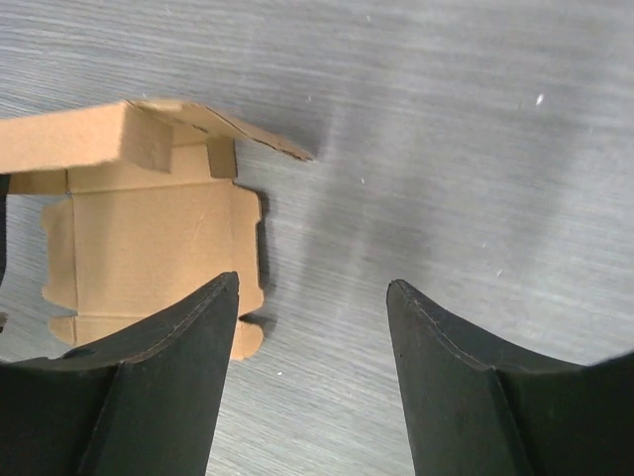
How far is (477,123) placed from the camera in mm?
189

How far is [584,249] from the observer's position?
0.184 m

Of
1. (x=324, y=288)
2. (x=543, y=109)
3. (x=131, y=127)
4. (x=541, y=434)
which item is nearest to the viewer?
(x=541, y=434)

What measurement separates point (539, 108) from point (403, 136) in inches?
2.50

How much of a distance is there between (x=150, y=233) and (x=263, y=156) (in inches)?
3.63

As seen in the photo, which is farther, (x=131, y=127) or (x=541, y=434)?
(x=131, y=127)

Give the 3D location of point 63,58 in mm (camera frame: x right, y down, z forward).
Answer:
(-165, -116, 248)

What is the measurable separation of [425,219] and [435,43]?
8.7 cm

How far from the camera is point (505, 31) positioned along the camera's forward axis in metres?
0.180

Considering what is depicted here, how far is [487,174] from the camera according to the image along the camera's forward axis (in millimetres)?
191

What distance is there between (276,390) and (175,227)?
119mm

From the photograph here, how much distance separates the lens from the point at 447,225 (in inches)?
7.84

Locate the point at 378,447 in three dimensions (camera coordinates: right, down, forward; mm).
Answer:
(36, 124, 227)

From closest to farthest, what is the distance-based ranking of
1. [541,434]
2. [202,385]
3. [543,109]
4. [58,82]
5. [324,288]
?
[541,434]
[202,385]
[543,109]
[324,288]
[58,82]

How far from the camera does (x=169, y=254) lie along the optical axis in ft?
0.808

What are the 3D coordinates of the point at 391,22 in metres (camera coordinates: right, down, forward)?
(0.037, -0.108, 0.193)

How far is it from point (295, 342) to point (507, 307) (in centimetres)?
11.9

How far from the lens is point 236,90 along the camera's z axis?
0.220 metres

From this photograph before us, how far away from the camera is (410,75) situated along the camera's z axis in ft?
0.636

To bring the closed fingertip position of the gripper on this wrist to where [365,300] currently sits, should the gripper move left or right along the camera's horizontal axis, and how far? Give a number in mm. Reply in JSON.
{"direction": "right", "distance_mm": 29}

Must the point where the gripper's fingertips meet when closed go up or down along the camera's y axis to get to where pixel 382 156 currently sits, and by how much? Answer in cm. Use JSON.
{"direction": "up", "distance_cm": 6.1}

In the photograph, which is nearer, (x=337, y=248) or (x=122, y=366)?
(x=122, y=366)

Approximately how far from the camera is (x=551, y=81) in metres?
0.178

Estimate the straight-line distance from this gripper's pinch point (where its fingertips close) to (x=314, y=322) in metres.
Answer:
0.084

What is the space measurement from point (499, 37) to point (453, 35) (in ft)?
0.069

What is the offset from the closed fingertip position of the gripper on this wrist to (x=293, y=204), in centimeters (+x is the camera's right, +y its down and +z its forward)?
(-1.1, -3.7, 7.1)

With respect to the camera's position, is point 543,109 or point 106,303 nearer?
point 543,109
